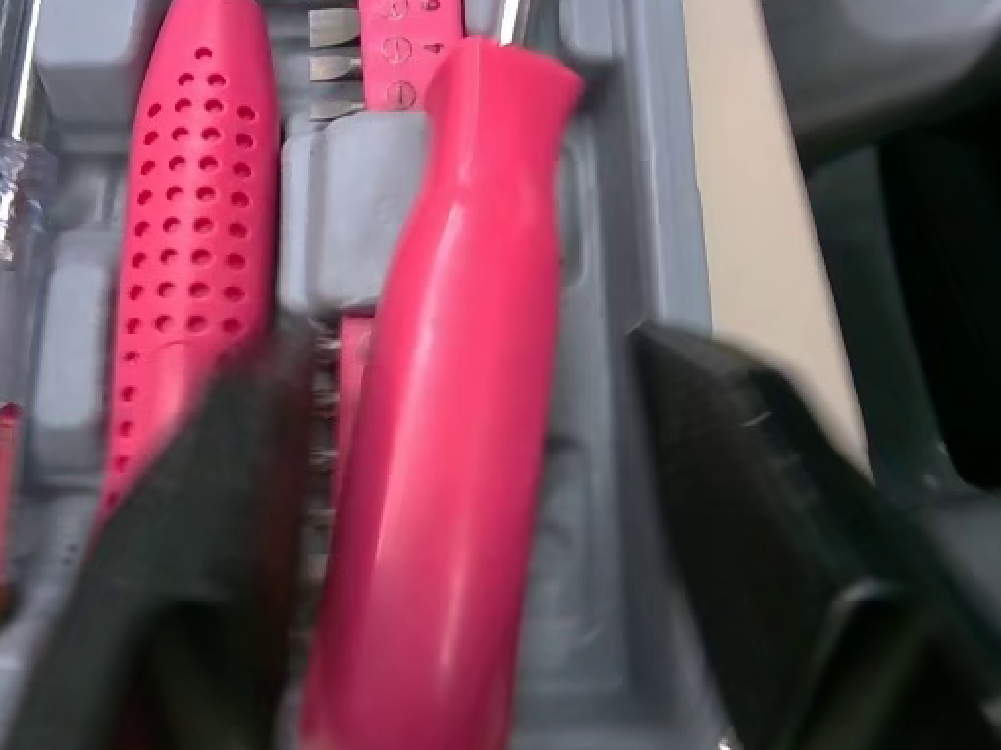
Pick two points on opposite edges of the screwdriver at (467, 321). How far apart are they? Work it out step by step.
True size ≈ 2.1 cm
Endpoints: (380, 311), (556, 332)
Apparent size = √((556 − 380)² + (332 − 311)²) = 177 px
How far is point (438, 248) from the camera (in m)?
0.089
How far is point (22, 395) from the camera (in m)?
0.104
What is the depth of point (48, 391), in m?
0.105
